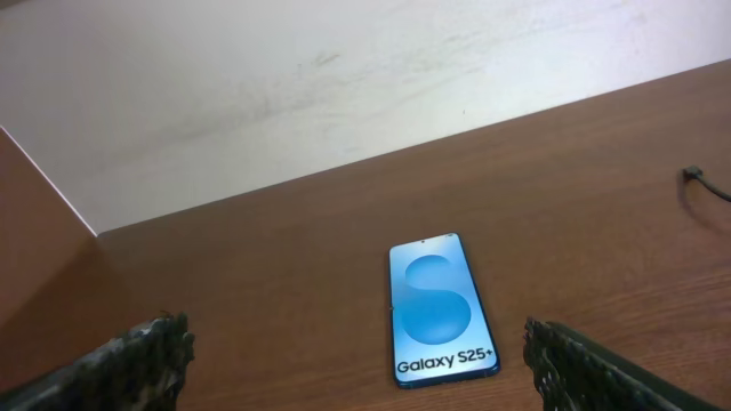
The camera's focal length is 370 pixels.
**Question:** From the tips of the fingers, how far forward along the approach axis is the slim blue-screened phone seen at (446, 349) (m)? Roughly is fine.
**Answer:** 0.13 m

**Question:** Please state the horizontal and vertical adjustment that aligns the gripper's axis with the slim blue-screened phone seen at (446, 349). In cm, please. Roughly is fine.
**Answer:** 6 cm right / 14 cm down

